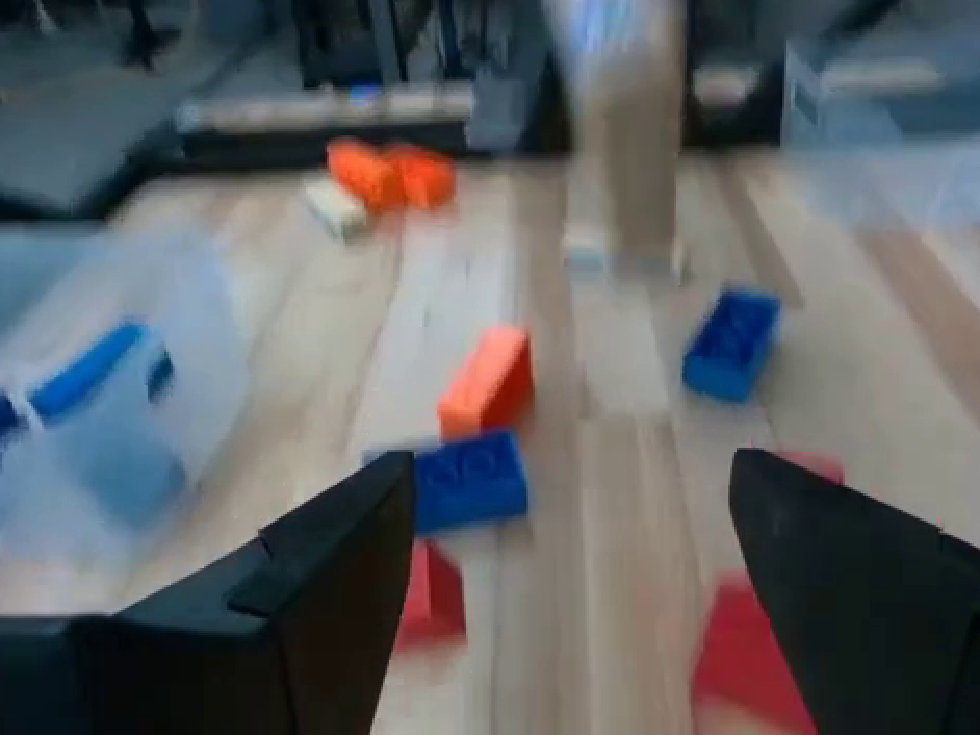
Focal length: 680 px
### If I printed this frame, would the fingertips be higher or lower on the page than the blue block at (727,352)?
In the frame, the fingertips appear lower than the blue block at (727,352).

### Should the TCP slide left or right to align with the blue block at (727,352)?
To center on the blue block at (727,352), the arm must translate right.

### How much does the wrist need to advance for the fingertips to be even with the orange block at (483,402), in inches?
The axial distance from the jaws to the orange block at (483,402) is 6.9in.

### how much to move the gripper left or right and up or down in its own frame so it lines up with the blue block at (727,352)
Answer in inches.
The alignment correction needed for the blue block at (727,352) in the gripper frame is 3.7in right and 1.9in down.

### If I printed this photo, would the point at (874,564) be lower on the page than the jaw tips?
Yes.

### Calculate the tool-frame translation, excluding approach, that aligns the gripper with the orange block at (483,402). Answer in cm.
The in-plane displacement from the gripper axis to the orange block at (483,402) amounts to 2.2cm left and 6.0cm down.

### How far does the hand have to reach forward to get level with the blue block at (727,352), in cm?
Ignoring sideways offset, the blue block at (727,352) is ahead of the fingertips along the gripper's axis by 20.8cm.

